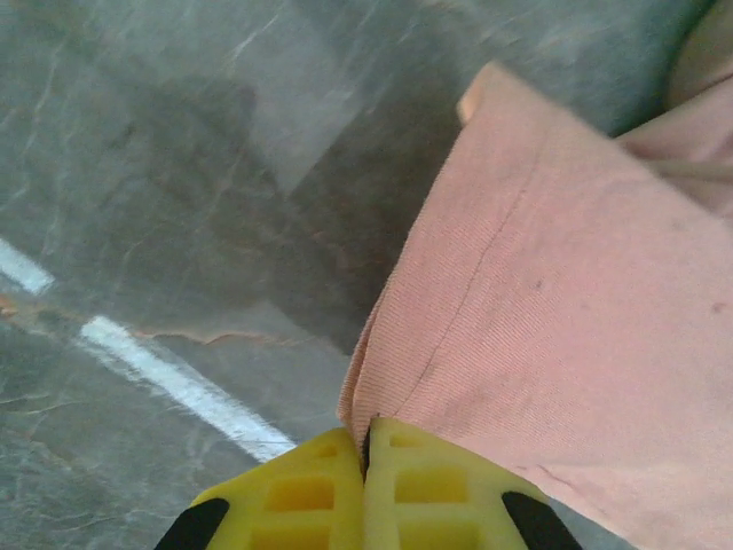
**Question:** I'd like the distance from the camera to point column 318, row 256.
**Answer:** Roughly 14.2 cm.

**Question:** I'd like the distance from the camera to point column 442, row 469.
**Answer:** Roughly 7.1 cm.

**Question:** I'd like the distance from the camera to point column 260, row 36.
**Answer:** Roughly 11.8 cm.

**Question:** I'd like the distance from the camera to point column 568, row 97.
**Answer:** Roughly 15.3 cm.

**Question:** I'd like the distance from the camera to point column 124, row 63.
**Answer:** Roughly 11.0 cm.

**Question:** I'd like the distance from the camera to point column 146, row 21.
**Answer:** Roughly 10.9 cm.

